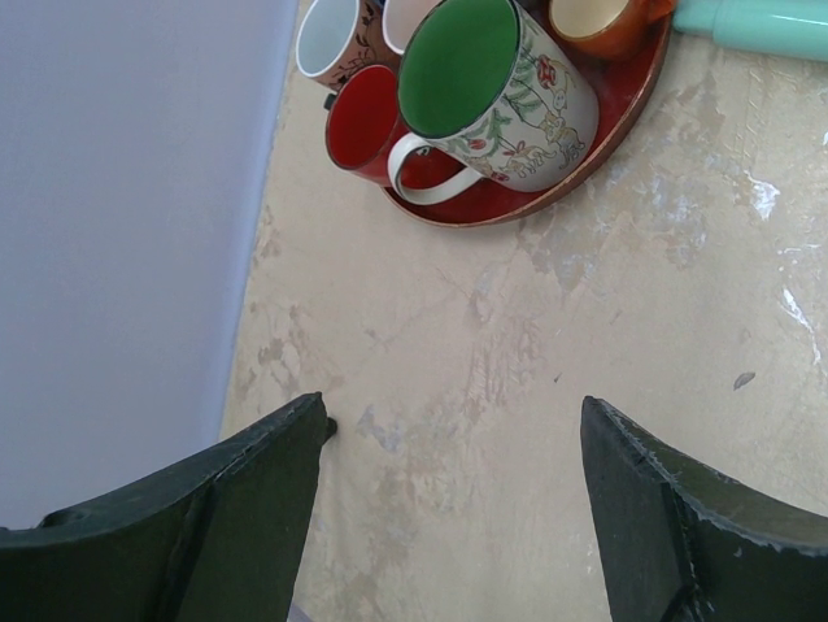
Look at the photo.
gripper axis vs the mug @ (499, 104): inside 3 cm?
Answer: no
If I wanted my jaws lined up with the red tray @ (491, 204), how far would I slide sideways in centimetres? Number only. Count right as positive.
Answer: 1.6
what depth is the mug @ (499, 104) at
(Unit: centimetres) Number only.
Answer: 33.6
How far ahead of the fingertips, in the direction they point, is the red tray @ (491, 204) in centimetres? Number only.
Answer: 28.8
